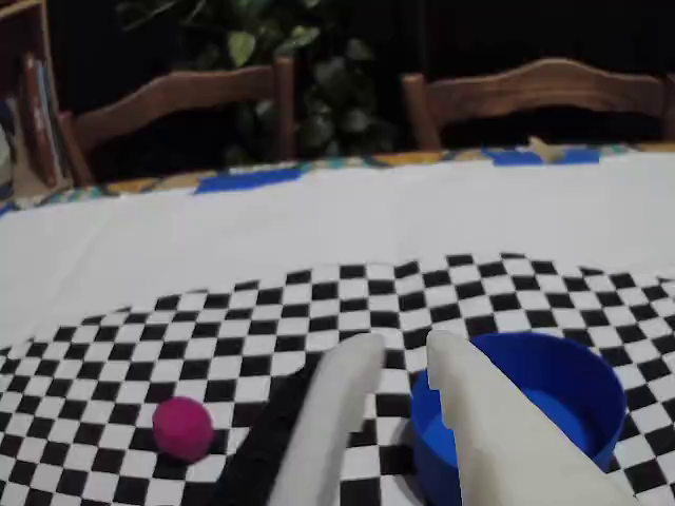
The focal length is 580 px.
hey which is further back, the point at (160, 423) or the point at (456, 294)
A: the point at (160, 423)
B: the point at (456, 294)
B
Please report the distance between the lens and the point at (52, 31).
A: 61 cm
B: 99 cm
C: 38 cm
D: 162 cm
B
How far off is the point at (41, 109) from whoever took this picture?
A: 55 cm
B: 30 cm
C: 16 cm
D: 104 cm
D
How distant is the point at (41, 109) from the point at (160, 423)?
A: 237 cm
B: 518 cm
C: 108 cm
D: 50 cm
C
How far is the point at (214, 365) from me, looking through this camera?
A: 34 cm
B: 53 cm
A
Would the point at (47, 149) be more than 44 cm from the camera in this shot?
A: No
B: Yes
B
